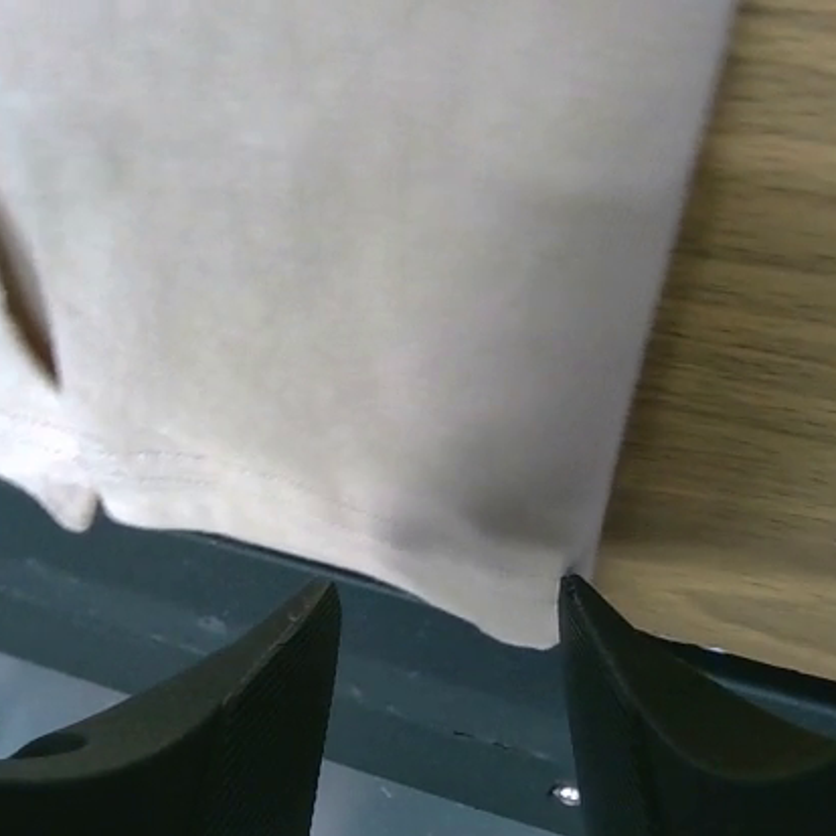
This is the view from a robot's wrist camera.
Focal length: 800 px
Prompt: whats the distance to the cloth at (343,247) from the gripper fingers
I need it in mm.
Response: The Euclidean distance from the gripper fingertips to the cloth at (343,247) is 65 millimetres.

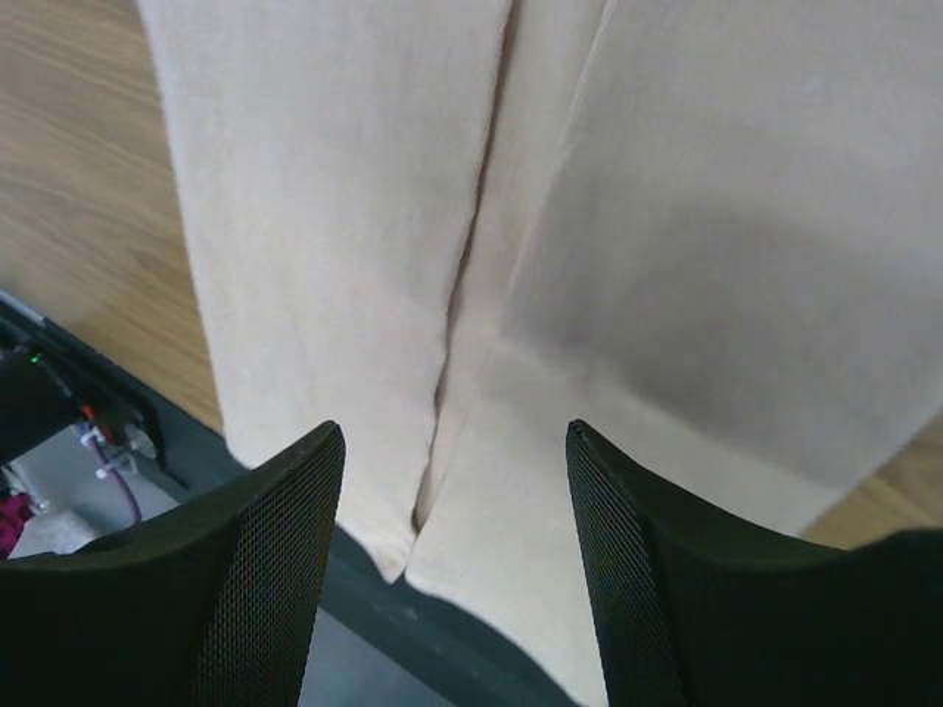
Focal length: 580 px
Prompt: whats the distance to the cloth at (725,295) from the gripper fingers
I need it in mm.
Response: The Euclidean distance from the gripper fingertips to the cloth at (725,295) is 74 millimetres.

